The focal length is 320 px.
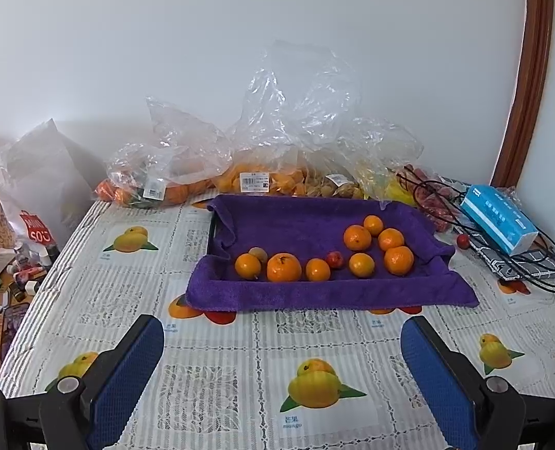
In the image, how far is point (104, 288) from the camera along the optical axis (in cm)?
36.8

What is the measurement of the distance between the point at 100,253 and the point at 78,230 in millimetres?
95

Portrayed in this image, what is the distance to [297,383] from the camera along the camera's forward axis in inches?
11.33

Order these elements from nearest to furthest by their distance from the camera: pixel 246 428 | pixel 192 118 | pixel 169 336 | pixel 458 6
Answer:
pixel 246 428, pixel 169 336, pixel 192 118, pixel 458 6

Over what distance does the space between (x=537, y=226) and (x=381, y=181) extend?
45.4cm

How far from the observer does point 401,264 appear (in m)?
0.414

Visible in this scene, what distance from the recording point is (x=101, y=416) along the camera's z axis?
0.062 meters

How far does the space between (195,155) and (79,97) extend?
1.224 ft

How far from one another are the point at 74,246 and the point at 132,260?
0.385 feet

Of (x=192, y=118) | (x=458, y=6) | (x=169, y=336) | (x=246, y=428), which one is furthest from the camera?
(x=458, y=6)

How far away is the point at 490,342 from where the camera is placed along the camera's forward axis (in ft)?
1.081

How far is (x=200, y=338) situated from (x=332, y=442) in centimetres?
17.8

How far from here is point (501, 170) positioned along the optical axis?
27.20 inches

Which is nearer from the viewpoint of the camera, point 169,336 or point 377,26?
point 169,336

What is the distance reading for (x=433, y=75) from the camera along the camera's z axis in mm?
589

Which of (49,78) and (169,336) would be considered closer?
(169,336)

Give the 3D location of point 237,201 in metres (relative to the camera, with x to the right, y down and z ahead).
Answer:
(-0.066, -0.038, 0.515)

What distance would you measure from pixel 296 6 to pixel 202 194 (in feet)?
1.359

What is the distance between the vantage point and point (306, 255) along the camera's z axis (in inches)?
17.91

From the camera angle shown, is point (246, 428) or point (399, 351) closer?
point (246, 428)

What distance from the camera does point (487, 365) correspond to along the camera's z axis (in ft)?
0.975

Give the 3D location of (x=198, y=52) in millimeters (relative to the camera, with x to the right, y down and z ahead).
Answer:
(-157, -342, 546)

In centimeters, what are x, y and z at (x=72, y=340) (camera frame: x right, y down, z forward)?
(-23.6, 13.1, 29.1)
